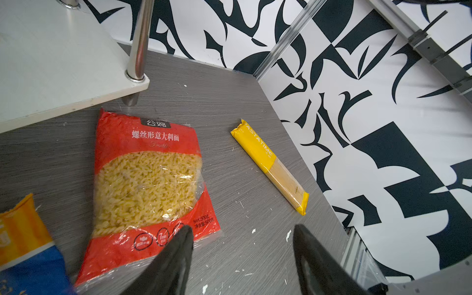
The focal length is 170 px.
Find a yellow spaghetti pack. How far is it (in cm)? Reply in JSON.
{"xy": [263, 156], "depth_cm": 47.3}
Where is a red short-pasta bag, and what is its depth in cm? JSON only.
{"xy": [151, 197], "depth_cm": 24.3}
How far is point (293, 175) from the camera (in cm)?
57.0
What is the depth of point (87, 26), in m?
0.283
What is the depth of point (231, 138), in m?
0.468
